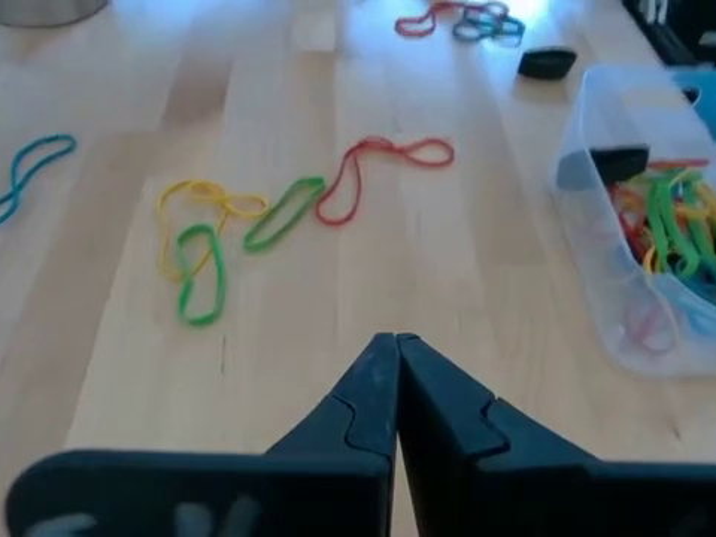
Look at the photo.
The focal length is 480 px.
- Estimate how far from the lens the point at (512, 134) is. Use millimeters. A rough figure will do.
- about 408 mm
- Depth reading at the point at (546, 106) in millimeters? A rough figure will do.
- about 436 mm
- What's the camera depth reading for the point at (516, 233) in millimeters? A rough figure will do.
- about 344 mm
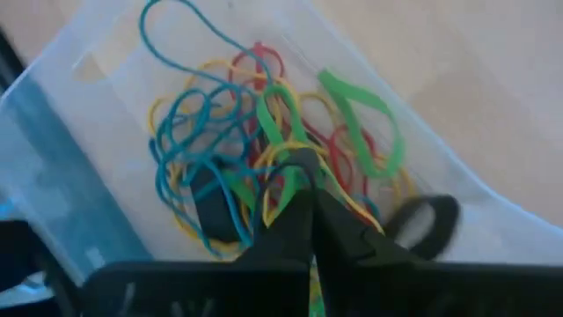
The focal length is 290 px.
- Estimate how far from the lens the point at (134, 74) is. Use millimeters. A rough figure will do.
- about 191 mm
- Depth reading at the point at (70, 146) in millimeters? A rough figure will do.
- about 199 mm
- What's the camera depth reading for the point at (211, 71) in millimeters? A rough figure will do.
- about 182 mm
